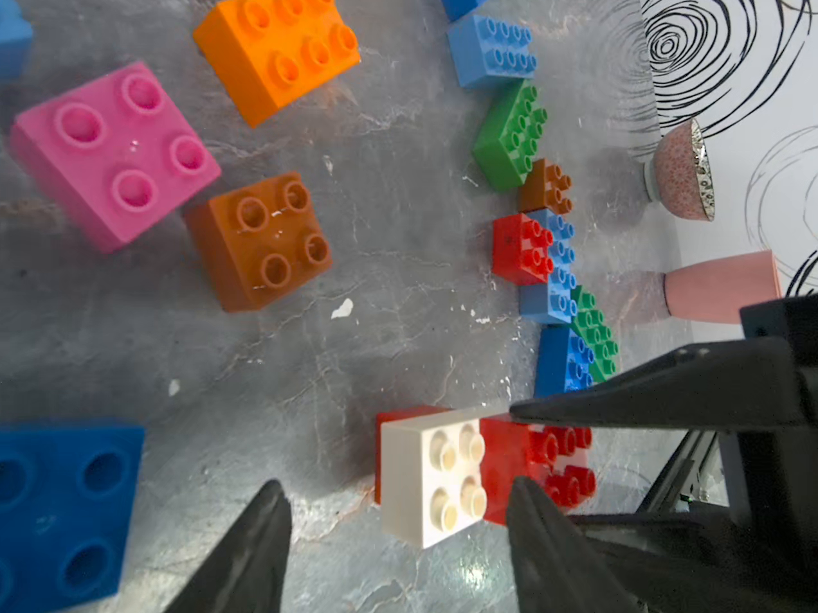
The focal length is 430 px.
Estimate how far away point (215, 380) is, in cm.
12.9
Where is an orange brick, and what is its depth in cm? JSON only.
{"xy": [274, 38], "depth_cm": 13.8}
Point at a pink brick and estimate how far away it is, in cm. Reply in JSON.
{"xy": [107, 145], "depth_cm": 10.0}
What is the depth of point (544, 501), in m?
0.08
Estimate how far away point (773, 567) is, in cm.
12.2
